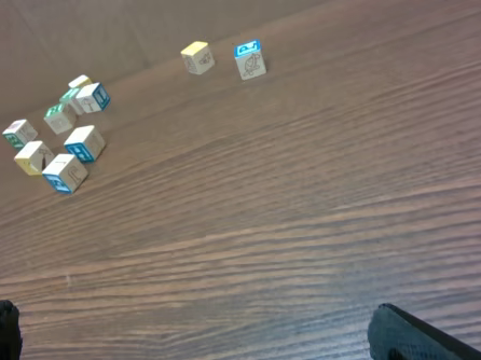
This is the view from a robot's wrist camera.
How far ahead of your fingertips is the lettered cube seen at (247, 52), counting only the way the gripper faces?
35.1 cm
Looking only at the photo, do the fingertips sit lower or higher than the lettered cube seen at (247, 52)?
Lower
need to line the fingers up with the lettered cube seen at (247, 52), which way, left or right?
Right
